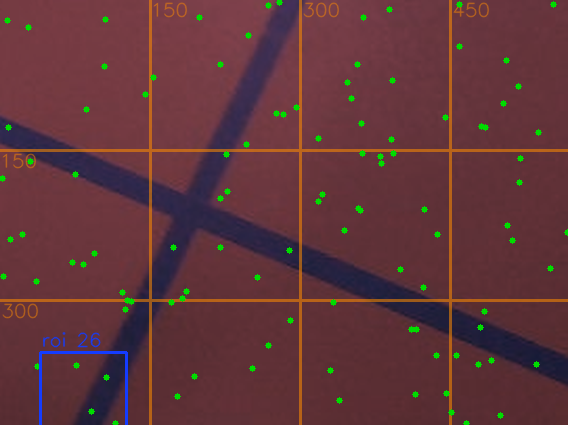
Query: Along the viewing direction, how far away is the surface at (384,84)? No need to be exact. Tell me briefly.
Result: About 369 mm from the camera.
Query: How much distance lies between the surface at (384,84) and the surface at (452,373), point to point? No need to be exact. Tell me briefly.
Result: My estimate is 109 mm.
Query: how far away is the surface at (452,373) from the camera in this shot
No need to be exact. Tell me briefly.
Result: 349 mm or so.
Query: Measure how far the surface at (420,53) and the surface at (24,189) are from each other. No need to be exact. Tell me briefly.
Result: It's about 157 mm.
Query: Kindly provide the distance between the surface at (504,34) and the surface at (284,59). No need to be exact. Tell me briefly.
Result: Close to 85 mm.
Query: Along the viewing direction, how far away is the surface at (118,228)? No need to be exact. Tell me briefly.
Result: I'd estimate 345 mm.
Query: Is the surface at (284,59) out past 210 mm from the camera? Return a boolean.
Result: true
